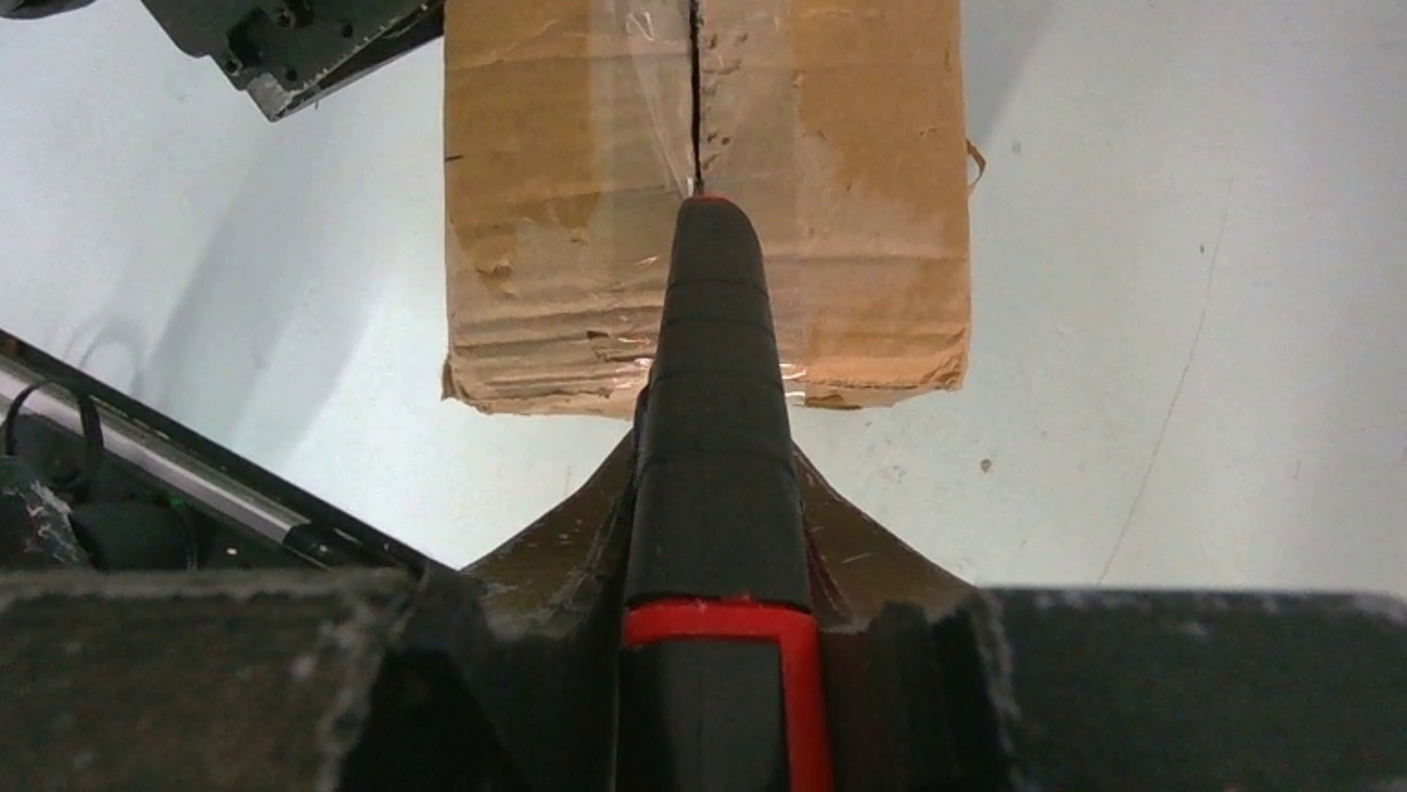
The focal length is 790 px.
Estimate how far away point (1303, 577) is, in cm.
38.3
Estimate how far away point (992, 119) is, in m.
0.408
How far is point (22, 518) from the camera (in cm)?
29.1
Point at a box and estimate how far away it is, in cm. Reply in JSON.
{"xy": [815, 116], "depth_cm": 19.3}
